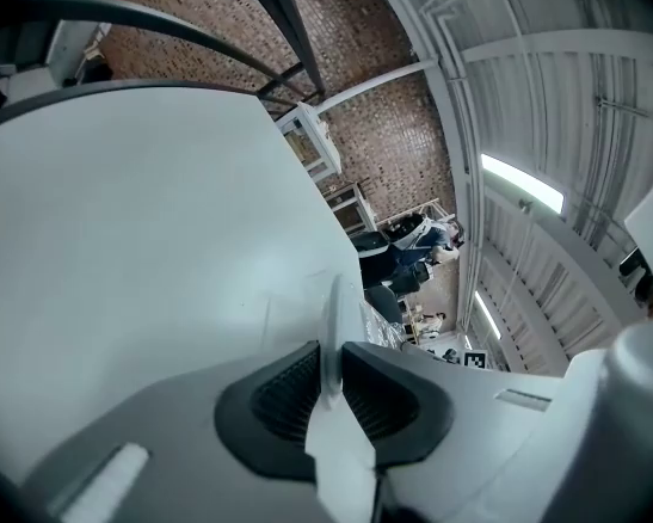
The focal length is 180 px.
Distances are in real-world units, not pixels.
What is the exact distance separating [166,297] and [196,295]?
0.081 feet

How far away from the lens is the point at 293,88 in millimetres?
1120

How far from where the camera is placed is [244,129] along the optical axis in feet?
0.861

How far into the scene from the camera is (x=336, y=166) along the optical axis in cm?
130.4

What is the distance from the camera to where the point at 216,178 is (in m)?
0.181

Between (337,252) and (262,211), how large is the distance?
27.5 cm

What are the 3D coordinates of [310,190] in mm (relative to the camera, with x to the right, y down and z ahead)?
(-42, -192, 467)

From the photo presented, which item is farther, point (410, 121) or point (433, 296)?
point (433, 296)

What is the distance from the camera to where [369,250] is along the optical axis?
165.1 centimetres

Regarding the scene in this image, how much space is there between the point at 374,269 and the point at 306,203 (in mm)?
1428

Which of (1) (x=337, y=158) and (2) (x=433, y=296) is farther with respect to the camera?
(2) (x=433, y=296)

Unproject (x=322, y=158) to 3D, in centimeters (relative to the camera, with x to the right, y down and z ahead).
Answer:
(-3.0, -79.6, 127.0)

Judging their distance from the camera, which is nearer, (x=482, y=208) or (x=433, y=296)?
(x=482, y=208)

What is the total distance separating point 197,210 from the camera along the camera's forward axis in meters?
0.149

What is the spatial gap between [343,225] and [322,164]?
3.781 ft

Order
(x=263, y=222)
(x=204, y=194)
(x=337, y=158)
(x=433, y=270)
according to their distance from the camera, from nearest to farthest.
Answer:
(x=204, y=194) → (x=263, y=222) → (x=337, y=158) → (x=433, y=270)

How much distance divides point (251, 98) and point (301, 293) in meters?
0.462

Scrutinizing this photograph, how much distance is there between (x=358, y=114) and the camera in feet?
6.810

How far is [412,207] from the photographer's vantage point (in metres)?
3.041

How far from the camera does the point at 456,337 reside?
5152 mm

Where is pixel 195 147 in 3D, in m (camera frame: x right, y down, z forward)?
(-0.151, -0.129, 0.158)

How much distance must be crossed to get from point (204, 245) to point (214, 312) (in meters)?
0.061

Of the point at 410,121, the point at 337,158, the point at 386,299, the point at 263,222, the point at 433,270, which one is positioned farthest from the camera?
the point at 433,270
